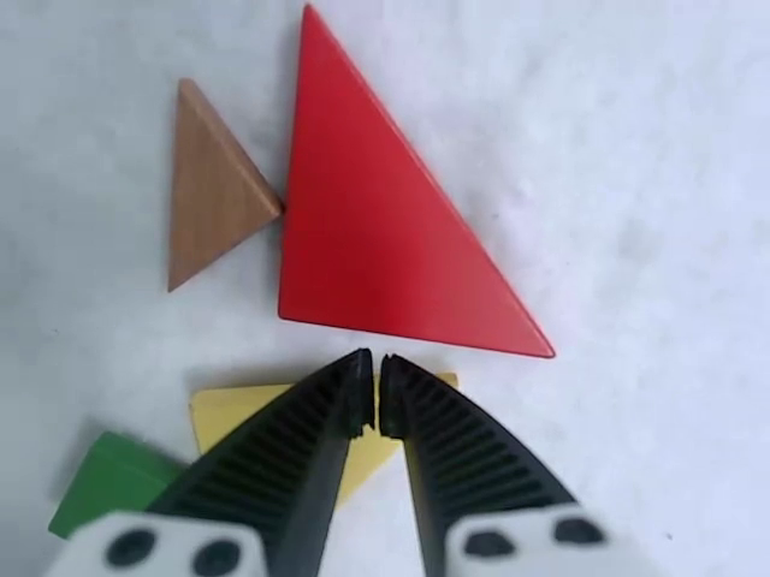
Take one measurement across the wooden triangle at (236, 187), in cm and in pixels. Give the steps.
Real span ≈ 2.1 cm
Edges: (172, 184), (273, 189)
Apparent span = √((273 - 172)² + (189 - 184)²) = 101 px
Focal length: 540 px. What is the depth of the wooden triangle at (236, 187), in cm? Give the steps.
Distance = focal length · real span / apparent span = 540 · 2.1 / 101 = 11.2 cm
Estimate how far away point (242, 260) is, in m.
0.129
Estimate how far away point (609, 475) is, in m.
0.144
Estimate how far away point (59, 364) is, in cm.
14.0
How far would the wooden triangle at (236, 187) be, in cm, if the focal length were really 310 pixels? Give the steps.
Distance = focal length · real span / apparent span = 310 · 2.1 / 101 = 6.4 cm
